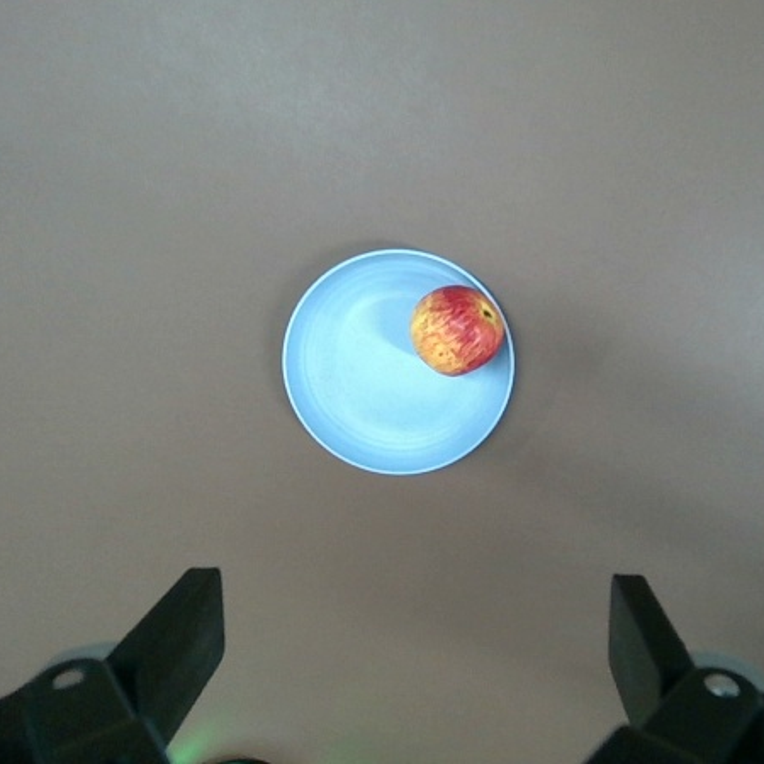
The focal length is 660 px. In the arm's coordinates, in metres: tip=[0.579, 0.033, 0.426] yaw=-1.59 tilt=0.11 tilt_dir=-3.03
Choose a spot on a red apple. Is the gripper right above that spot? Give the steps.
Red apple: pixel (459, 328)
Going straight down, the gripper lands at: (439, 355)
Error right in the picture ≈ 0.017 m
Error up in the picture ≈ 0.021 m
Picture right, in the arm's axes = (cos(yaw), sin(yaw)) = (cos(-1.59), sin(-1.59)) = (-0.019, -1.000)
Picture up, in the arm's axes = (-sin(yaw), cos(yaw)) = (1.000, -0.019)
Move = error right * picture right + error up * picture up = 0.017 * (-0.019, -1.000) + 0.021 * (1.000, -0.019) = (0.021, -0.017) m
Target = tip + move = (0.579, 0.033) + (0.021, -0.017) = (0.600, 0.016) m
Distance to move = sqrt(0.021^2 + (-0.017)^2) = 0.027 m
Lined up (within 0.02 m)? 0.027 >= 0.02, so no
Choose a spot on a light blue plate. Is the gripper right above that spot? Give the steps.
Light blue plate: pixel (355, 394)
Going straight down, the gripper lands at: (439, 355)
Error right in the picture ≈ -0.077 m
Error up in the picture ≈ -0.046 m
Picture right, in the arm's axes = (cos(yaw), sin(yaw)) = (cos(-1.59), sin(-1.59)) = (-0.019, -1.000)
Picture up, in the arm's axes = (-sin(yaw), cos(yaw)) = (1.000, -0.019)
Move = error right * picture right + error up * picture up = -0.077 * (-0.019, -1.000) + (-0.046) * (1.000, -0.019) = (-0.045, 0.078) m
Target = tip + move = (0.579, 0.033) + (-0.045, 0.078) = (0.534, 0.111) m
Distance to move = sqrt((-0.045)^2 + 0.078^2) = 0.090 m
Lined up (within 0.02 m)? 0.090 >= 0.02, so no
